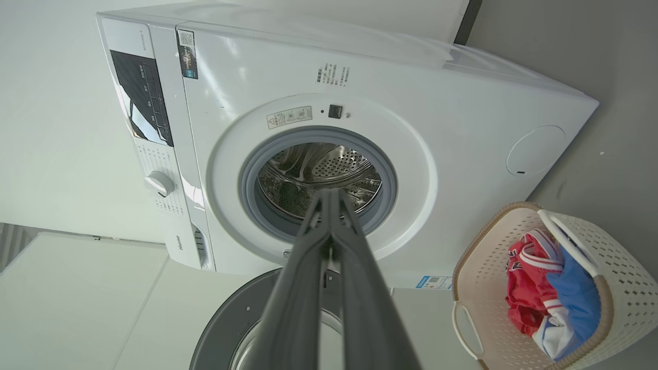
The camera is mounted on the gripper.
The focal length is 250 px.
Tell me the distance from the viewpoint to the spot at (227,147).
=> 0.48 meters
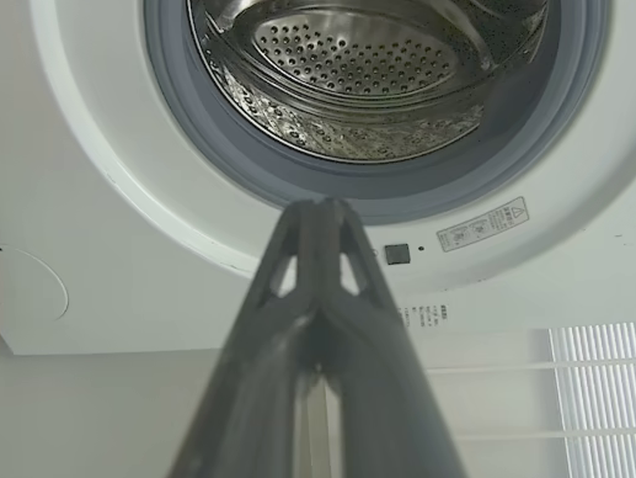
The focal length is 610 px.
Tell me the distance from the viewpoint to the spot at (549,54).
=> 0.44 meters
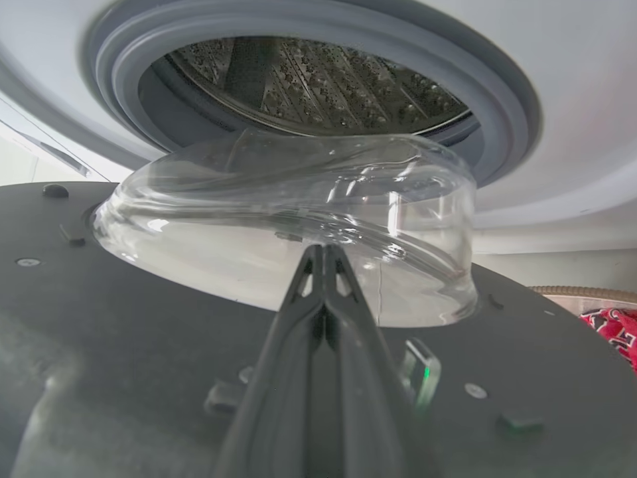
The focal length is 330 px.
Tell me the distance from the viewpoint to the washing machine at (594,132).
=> 0.19 meters
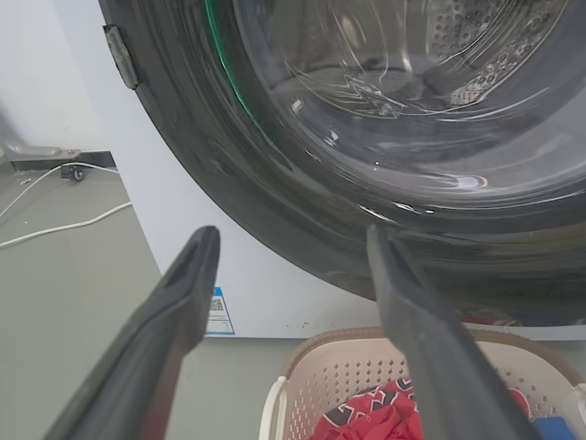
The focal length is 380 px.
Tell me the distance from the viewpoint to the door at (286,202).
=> 0.35 meters
